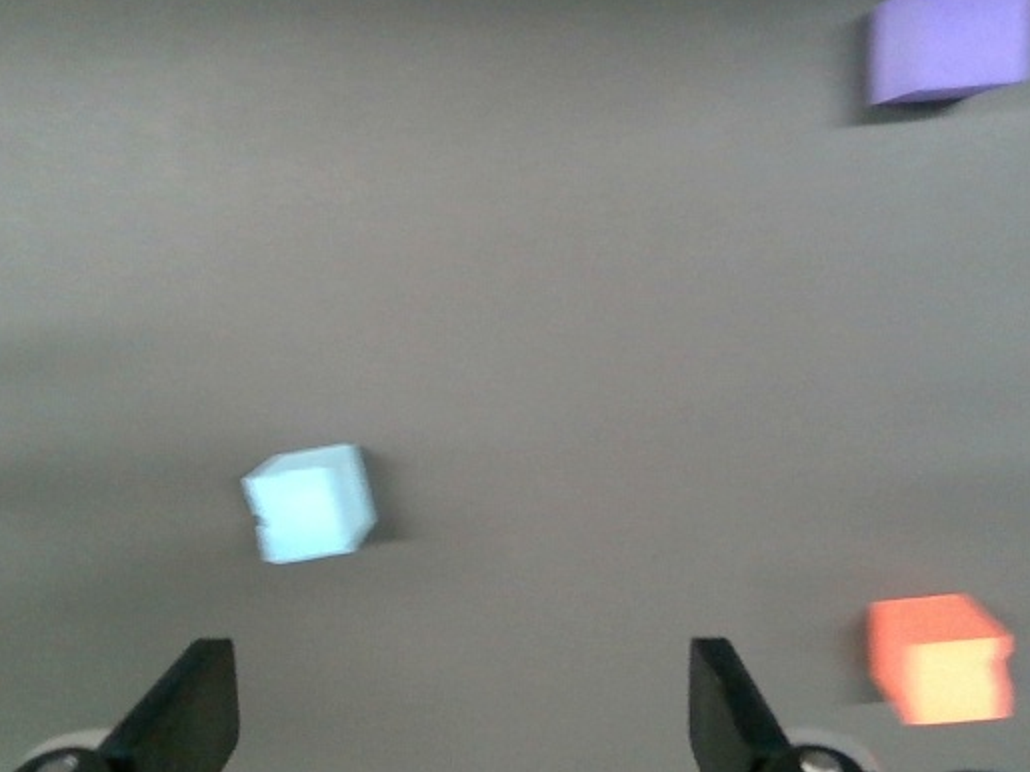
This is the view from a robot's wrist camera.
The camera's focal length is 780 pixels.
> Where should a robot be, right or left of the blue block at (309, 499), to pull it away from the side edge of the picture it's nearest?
right
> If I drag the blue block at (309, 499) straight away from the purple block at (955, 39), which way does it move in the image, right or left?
left
